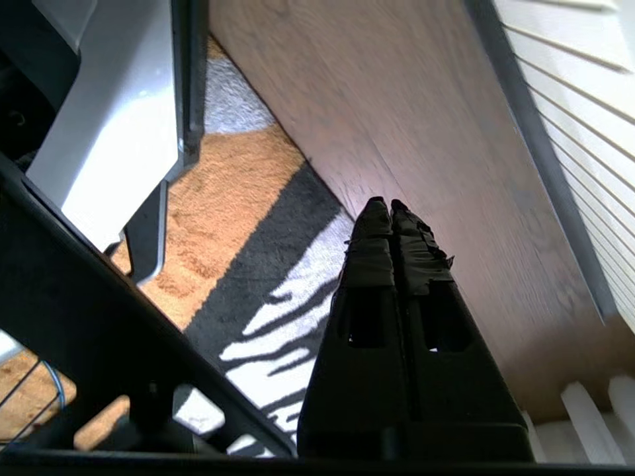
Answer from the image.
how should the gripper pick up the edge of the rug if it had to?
open the fingers, pinch the edge, lift gently
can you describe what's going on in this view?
a black two-fingered gripper points out over a wooden floor, with its fingertips close together. a fuzzy rug in orange, black and white covers part of the floor, and some grey and black equipment sits over it on the left. there's a white slatted surface along the right side.
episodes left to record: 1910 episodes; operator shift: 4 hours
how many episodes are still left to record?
1910 episodes
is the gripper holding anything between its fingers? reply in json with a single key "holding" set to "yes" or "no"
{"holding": "no"}
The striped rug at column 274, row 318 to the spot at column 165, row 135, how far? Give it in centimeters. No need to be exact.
45
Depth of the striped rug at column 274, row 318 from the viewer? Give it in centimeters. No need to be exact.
73
